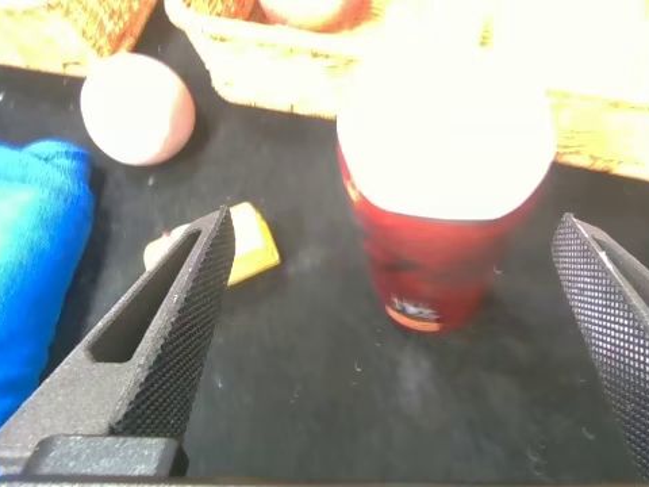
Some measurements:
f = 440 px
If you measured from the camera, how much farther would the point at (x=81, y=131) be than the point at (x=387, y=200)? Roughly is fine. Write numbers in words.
twenty-three centimetres
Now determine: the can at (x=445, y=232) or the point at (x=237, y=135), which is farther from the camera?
the point at (x=237, y=135)
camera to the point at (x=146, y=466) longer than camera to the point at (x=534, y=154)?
no
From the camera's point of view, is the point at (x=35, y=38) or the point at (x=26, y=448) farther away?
the point at (x=35, y=38)
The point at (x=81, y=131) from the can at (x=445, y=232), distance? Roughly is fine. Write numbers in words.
thirty-one centimetres
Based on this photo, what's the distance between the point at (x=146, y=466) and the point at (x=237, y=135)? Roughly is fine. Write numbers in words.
twenty-six centimetres
